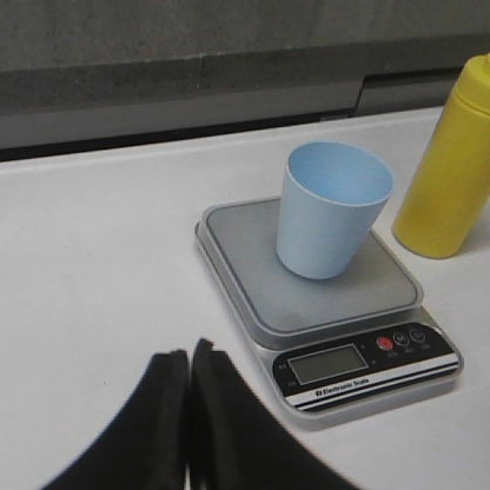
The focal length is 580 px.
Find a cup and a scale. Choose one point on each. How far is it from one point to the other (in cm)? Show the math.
Cup: at (337, 187), depth ≈ 44.0 cm
Scale: at (348, 346), depth ≈ 41.9 cm
Difference across the image ≈ 11.8 cm
Depth difference = 44.0 - 41.9 = 2.1 cm
Straight-line distance = √(difference across the image² + depth difference²) = √(11.8² + 2.1²) = 12.0 cm
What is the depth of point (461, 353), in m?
0.42
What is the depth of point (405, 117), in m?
0.71
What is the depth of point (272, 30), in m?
0.63
